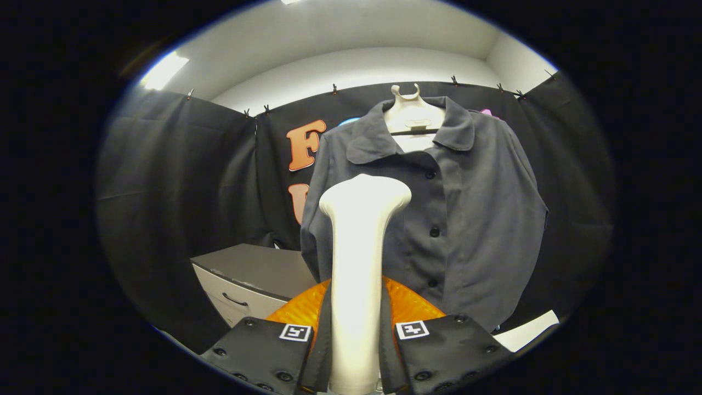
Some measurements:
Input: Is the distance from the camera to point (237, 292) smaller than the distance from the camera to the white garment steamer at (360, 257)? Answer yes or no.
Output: No.
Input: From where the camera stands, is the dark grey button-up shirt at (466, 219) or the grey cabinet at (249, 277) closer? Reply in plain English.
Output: Of the grey cabinet at (249, 277) and the dark grey button-up shirt at (466, 219), the one nearer the lens is the dark grey button-up shirt.
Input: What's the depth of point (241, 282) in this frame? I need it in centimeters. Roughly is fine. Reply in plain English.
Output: Point (241, 282) sits 32 cm from the camera.
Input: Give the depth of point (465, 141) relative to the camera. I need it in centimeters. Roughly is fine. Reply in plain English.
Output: Point (465, 141) lies at roughly 23 cm from the camera.
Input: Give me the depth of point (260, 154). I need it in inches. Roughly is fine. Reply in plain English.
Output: Point (260, 154) appears at a camera distance of 42 in.
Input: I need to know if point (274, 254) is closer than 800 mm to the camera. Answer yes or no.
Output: Yes.
